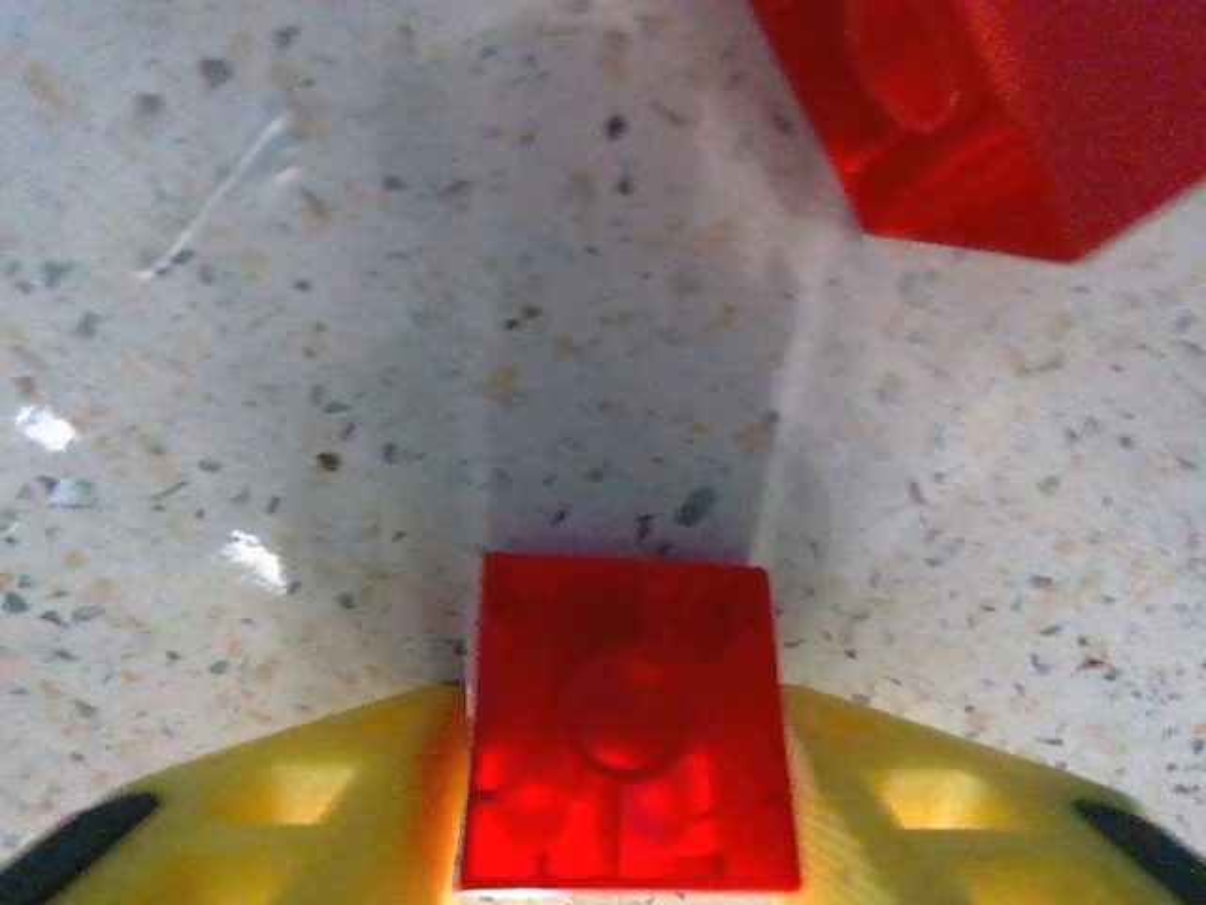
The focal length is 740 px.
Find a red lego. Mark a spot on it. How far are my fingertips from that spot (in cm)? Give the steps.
Where the fingertips would meet: at (612, 721), depth: about 9.3 cm
Red lego: at (630, 764), depth: about 7.2 cm
Ahead = object depth - fingertip depth = 7.2 - 9.3 = -2.1 cm
Right of the fingertips: about 0.1 cm
Down from the fingertips: about -0.4 cm
Total distance = sqrt(ahead^2 + right^2 + down^2) = sqrt((-2.1)^2 + 0.1^2 + (-0.4)^2) = 2.1 cm
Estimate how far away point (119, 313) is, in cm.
7.2
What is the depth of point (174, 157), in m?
0.068
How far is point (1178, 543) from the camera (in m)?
0.093
